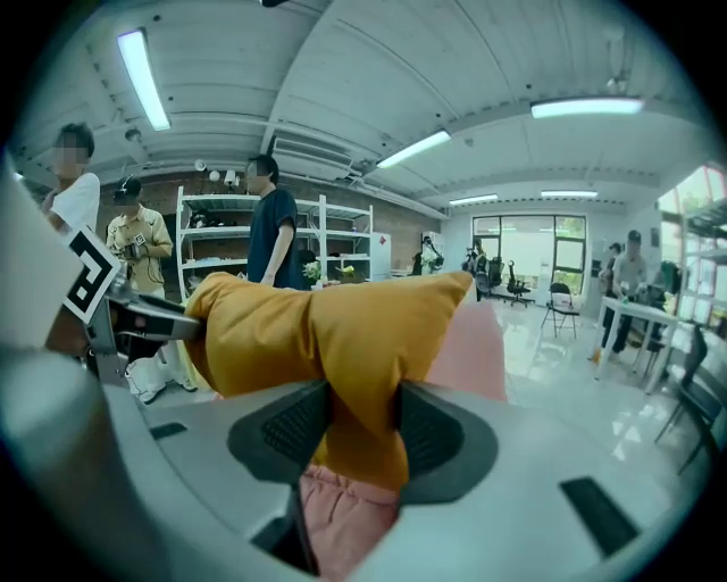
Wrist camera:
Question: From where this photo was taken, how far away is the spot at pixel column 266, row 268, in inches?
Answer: 37.7in

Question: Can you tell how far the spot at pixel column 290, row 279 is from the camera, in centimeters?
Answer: 100.4cm

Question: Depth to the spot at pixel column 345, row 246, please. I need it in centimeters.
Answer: 334.7cm

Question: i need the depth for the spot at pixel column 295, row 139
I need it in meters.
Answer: 1.773m

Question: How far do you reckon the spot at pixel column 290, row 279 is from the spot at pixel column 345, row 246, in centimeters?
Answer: 249.1cm

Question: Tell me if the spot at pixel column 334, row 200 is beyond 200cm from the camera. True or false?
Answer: True

